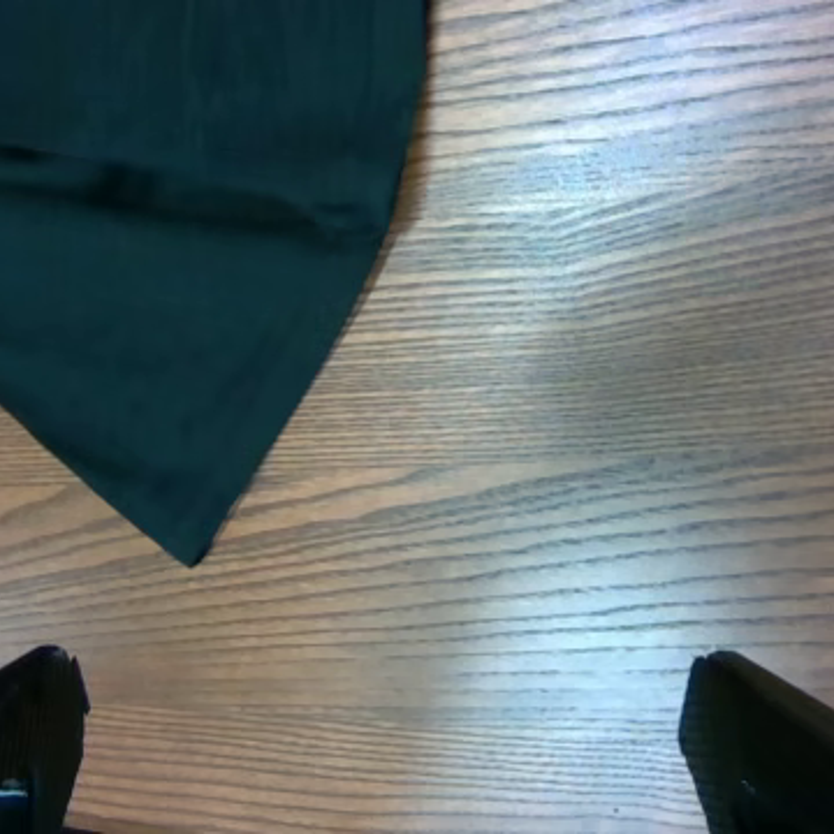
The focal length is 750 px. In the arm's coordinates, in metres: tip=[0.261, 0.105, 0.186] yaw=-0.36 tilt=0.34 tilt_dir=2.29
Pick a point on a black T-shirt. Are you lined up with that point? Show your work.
Black T-shirt: pixel (82, 174)
Going straight down, the gripper lands at: (546, 373)
Gap right in the picture ≈ -0.200 m
Gap up in the picture ≈ 0.071 m
Picture right, in the arm's axes = (cos(yaw), sin(yaw)) = (cos(-0.36), sin(-0.36)) = (0.936, -0.352)
Picture up, in the arm's axes = (-sin(yaw), cos(yaw)) = (0.352, 0.936)
Move = gap right · picture right + gap up · picture up = -0.200 · (0.936, -0.352) + 0.071 · (0.352, 0.936) = (-0.162, 0.137) m
Goal = tip + move = (0.261, 0.105) + (-0.162, 0.137) = (0.099, 0.242) m
Length of the move = √((-0.162)² + 0.137²) = 0.212 m
Lined up (within 0.02 m)? 0.212 ≥ 0.02, so no
